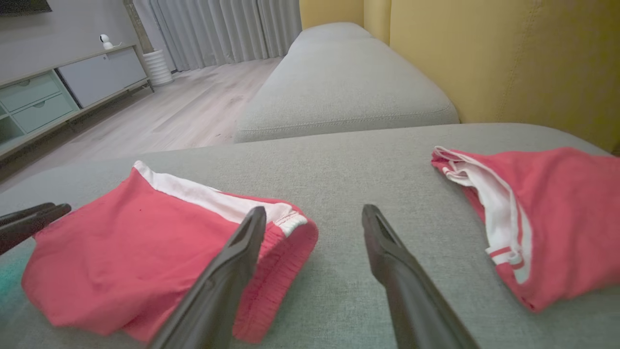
Q: Find the distance between the surface at (224, 287) and the camera. Round it. Use a full sentence.
A: Along the camera's viewing axis, the surface at (224, 287) is 7 centimeters out.
Q: More than 67 centimeters between the camera and the yellow backrest @ (508, 58)?
A: Nope
Q: In this image, is the garment @ (145, 261) over 40 centimeters away from the camera?
A: Nope
Q: Not the pixel distance, the real one: how far is the yellow backrest @ (508, 58) from the surface at (478, 46)? Round it. Use a full sentence.
A: In the real scene, the yellow backrest @ (508, 58) and the surface at (478, 46) are separated by 9 centimeters, point to point.
Q: Estimate the distance between the camera and the surface at (478, 46). Round it. Use a full sentence.
A: The distance from the camera to the surface at (478, 46) is 48 centimeters.
Q: Range to the surface at (108, 42)? Round it. Use a full sentence.
A: The surface at (108, 42) is at a depth of 222 centimeters.
Q: How far is the garment @ (145, 261) to the surface at (120, 168)? Round it. Use a full sentence.
A: distance from the garment @ (145, 261) to the surface at (120, 168) is roughly 29 centimeters
Q: What is the distance between the camera and the surface at (120, 168)? Round it. Use a full sentence.
A: The z-distance from the camera to the surface at (120, 168) is 40 centimeters.
